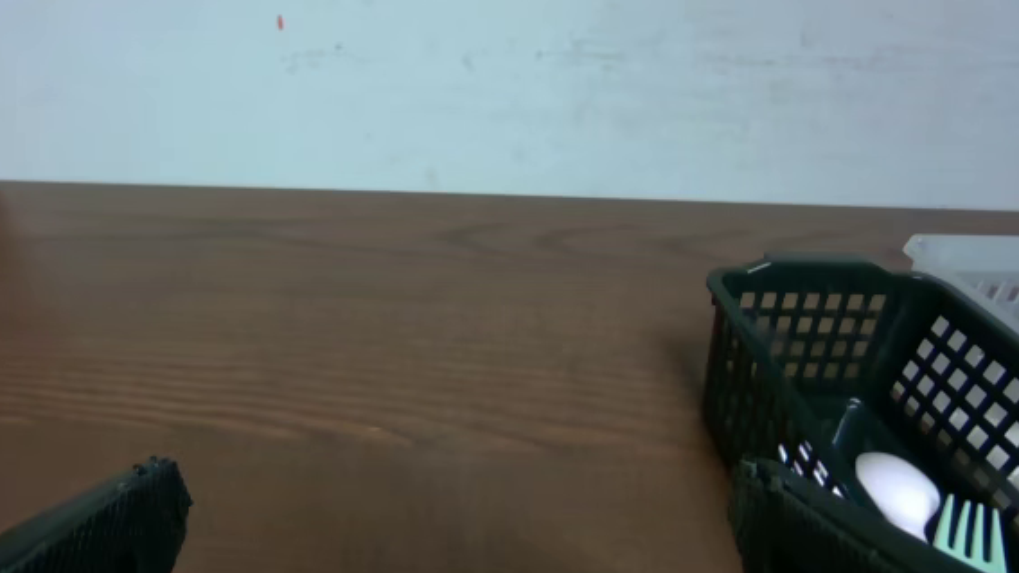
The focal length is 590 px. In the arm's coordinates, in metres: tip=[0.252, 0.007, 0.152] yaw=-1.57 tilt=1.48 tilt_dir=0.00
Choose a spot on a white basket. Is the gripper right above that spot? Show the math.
White basket: pixel (976, 263)
Going straight down, the gripper lands: below the picture
Gap right in the picture ≈ 0.319 m
Gap up in the picture ≈ 0.244 m
Picture right, in the arm's axes = (cos(yaw), sin(yaw)) = (cos(-1.57), sin(-1.57)) = (0.001, -1.000)
Picture up, in the arm's axes = (-sin(yaw), cos(yaw)) = (1.000, 0.001)
Move = gap right · picture right + gap up · picture up = 0.319 · (0.001, -1.000) + 0.244 · (1.000, 0.001) = (0.244, -0.319) m
Goal = tip + move = (0.252, 0.007) + (0.244, -0.319) = (0.496, -0.312) m
Distance to move = √(0.244² + (-0.319)²) = 0.402 m
Lined up (within 0.02 m)? 0.402 ≥ 0.02, so no
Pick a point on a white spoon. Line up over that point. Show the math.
White spoon: pixel (901, 489)
Going straight down, the gripper lands: below the picture
Gap right in the picture ≈ 0.214 m
Gap up in the picture ≈ 0.119 m
Picture right, in the arm's axes = (cos(yaw), sin(yaw)) = (cos(-1.57), sin(-1.57)) = (0.001, -1.000)
Picture up, in the arm's axes = (-sin(yaw), cos(yaw)) = (1.000, 0.001)
Move = gap right · picture right + gap up · picture up = 0.214 · (0.001, -1.000) + 0.119 · (1.000, 0.001) = (0.119, -0.214) m
Goal = tip + move = (0.252, 0.007) + (0.119, -0.214) = (0.371, -0.207) m
Distance to move = √(0.119² + (-0.214)²) = 0.245 m
Lined up already (within 0.02 m)? 0.245 ≥ 0.02, so no
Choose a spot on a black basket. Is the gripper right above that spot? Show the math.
Black basket: pixel (865, 365)
Going straight down, the gripper lands: below the picture
Gap right in the picture ≈ 0.245 m
Gap up in the picture ≈ 0.203 m
Picture right, in the arm's axes = (cos(yaw), sin(yaw)) = (cos(-1.57), sin(-1.57)) = (0.001, -1.000)
Picture up, in the arm's axes = (-sin(yaw), cos(yaw)) = (1.000, 0.001)
Move = gap right · picture right + gap up · picture up = 0.245 · (0.001, -1.000) + 0.203 · (1.000, 0.001) = (0.203, -0.245) m
Goal = tip + move = (0.252, 0.007) + (0.203, -0.245) = (0.455, -0.238) m
Distance to move = √(0.203² + (-0.245)²) = 0.318 m
Lined up (within 0.02 m)? 0.318 ≥ 0.02, so no
